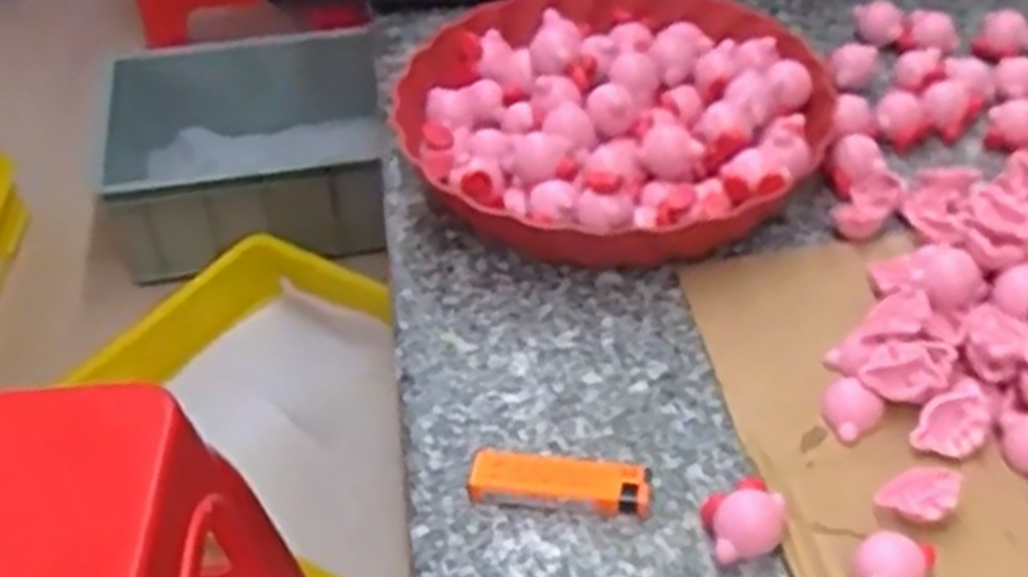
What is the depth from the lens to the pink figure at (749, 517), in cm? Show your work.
Opposite edges: (706, 532), (785, 504)
Actual size across the view ~ 3.6 cm
Apparent size = sqrt((785 - 706)**2 + (532 - 504)**2) = 84 px
Focal length ~ 1150 px
Distance = focal length * actual size / apparent size = 1150 * 3.6 / 84 = 49.3 cm
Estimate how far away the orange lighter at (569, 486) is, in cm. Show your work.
Opposite edges: (468, 473), (650, 493)
Actual size across the view ~ 8.2 cm
Apparent size = sqrt((650 - 468)**2 + (493 - 473)**2) = 183 px
Distance = focal length * actual size / apparent size = 1150 * 8.2 / 183 = 51.5 cm
